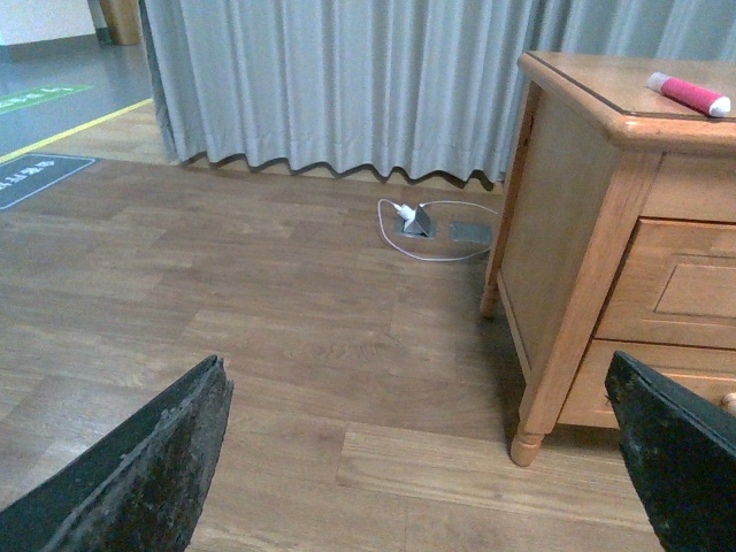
Compute the depth of the wooden floor @ (229, 299) in camera coordinates.
Answer: 102.2 cm.
Compute the depth of point (658, 87) in camera coordinates.
Answer: 46.5 cm.
Compute the depth of point (631, 406) in camera coordinates.
Answer: 8.9 cm.
Compute the depth of point (695, 244) in camera coordinates.
Answer: 44.9 cm.
Compute the depth of point (677, 115) in camera coordinates.
Answer: 38.3 cm.
